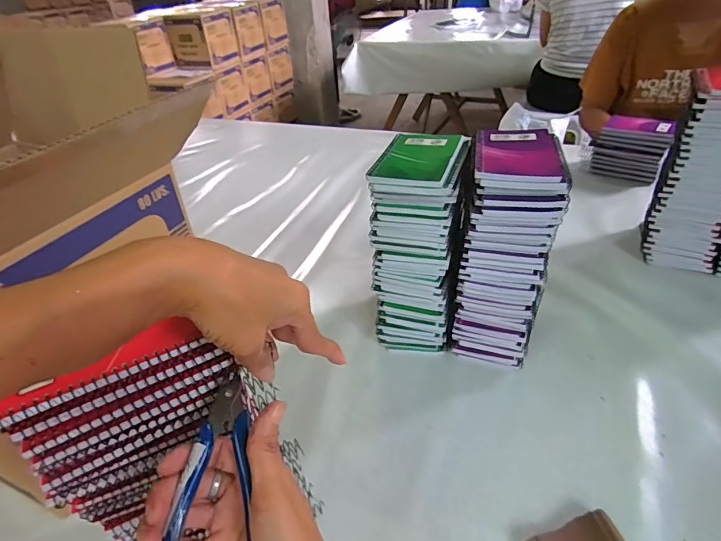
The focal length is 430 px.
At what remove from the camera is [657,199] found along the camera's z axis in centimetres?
70.7

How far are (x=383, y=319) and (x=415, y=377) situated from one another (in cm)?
9.0

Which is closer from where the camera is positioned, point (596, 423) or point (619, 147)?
point (596, 423)

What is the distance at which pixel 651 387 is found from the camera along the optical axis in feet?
1.872

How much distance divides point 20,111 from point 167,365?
1.687 feet

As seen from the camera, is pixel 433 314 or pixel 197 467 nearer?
pixel 197 467

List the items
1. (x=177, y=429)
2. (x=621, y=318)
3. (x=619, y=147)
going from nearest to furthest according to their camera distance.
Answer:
(x=177, y=429) → (x=621, y=318) → (x=619, y=147)

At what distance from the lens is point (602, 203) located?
943mm

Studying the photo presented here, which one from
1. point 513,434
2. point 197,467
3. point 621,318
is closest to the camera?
point 197,467

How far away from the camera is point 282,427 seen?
0.575 metres

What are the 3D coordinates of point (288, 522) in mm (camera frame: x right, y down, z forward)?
(-40, 138, 235)

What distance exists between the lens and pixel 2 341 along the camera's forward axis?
17.2 centimetres

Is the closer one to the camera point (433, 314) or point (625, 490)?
point (625, 490)

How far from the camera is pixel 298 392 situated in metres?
0.592

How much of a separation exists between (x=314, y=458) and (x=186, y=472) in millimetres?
268

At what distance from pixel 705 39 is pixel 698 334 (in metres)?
0.922

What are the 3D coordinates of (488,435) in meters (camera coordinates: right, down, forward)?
(0.151, 0.197, 0.522)

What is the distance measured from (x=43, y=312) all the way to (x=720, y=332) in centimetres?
79.9

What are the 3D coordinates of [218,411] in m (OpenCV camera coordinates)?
(-0.092, 0.092, 0.276)

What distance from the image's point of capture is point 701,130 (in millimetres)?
622

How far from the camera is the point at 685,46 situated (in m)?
1.147

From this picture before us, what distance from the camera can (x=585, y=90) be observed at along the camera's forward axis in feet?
4.362

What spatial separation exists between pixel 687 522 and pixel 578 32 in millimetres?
1986
